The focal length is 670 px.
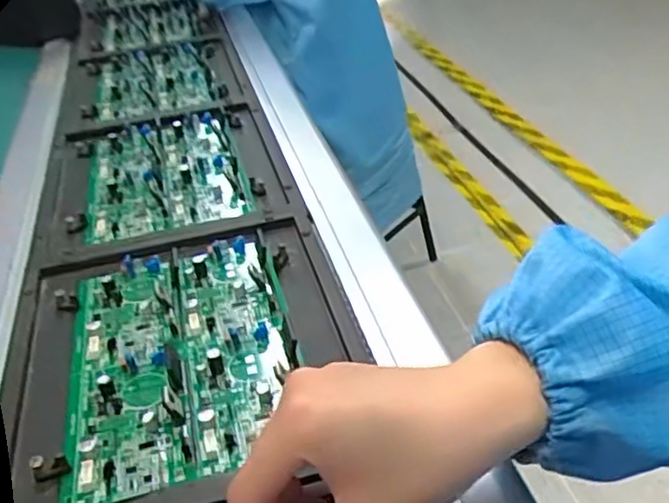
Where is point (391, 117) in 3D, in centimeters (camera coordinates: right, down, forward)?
(11.3, -26.7, 133.3)

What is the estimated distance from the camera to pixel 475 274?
66.29 inches

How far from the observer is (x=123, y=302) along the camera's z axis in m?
0.51

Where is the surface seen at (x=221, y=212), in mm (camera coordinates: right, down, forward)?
(-102, -35, 604)

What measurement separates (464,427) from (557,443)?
0.151 feet

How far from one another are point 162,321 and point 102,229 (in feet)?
0.49

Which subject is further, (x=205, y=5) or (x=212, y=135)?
(x=205, y=5)

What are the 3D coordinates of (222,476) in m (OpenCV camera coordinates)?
(-0.063, 0.127, 0.377)

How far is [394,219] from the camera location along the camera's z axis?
159.1 centimetres

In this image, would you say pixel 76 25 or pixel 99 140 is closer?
pixel 99 140

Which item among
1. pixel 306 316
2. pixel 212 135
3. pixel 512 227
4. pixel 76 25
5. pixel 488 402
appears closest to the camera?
pixel 488 402

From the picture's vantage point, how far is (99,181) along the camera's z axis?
2.171ft

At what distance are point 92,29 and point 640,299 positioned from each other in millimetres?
1062

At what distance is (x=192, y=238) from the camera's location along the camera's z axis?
56.0 centimetres

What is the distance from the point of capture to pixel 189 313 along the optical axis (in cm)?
48.0

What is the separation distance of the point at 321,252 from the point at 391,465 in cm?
27.3

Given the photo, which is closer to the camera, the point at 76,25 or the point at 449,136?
the point at 76,25

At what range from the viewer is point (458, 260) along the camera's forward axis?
173.7cm

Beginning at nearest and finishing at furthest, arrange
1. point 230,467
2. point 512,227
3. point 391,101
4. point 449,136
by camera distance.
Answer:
point 230,467 → point 391,101 → point 512,227 → point 449,136

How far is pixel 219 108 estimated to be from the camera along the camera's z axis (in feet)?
2.54

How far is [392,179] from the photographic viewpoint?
4.907 feet

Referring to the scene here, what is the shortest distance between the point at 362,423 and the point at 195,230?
0.34 m

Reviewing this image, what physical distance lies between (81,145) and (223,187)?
7.65 inches
